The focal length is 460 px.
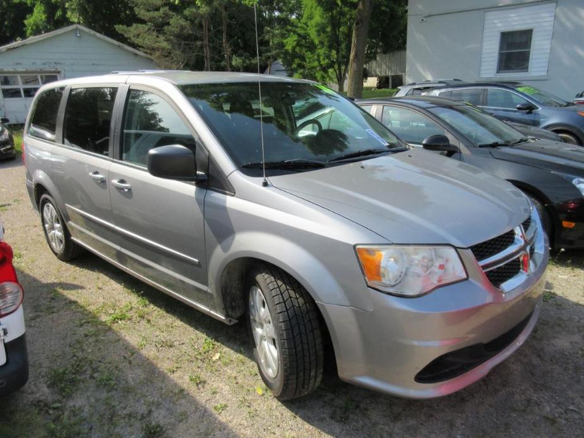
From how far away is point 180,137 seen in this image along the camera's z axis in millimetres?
3029

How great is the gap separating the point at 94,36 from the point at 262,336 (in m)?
24.0

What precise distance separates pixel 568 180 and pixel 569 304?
4.20ft

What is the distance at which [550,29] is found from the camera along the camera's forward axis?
13.8 m

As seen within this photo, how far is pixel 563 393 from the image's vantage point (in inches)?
105

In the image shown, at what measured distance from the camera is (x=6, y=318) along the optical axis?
2383 mm

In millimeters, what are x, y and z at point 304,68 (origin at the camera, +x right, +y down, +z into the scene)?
(755, -9008, 27453)

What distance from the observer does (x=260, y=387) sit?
2.82m

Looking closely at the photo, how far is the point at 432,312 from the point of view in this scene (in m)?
2.05

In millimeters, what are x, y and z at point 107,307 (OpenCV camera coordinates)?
(-1557, 744, 3875)

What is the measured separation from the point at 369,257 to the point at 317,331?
21.0 inches

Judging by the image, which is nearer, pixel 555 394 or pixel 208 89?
pixel 555 394

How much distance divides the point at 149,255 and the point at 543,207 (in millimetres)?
3627

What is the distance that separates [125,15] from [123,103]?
32.5 metres

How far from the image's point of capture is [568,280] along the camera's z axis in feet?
13.4

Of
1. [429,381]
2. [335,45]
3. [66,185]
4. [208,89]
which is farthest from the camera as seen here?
[335,45]

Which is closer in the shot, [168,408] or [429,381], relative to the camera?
[429,381]

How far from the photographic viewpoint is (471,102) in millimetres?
9281

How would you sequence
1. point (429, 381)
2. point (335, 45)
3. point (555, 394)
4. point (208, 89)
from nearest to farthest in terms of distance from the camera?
point (429, 381), point (555, 394), point (208, 89), point (335, 45)

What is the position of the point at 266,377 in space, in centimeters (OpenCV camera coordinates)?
(-15, 93, 270)

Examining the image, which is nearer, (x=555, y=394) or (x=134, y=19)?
(x=555, y=394)

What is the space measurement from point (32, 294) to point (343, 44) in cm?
2446

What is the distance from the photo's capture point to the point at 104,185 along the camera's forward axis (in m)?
3.58
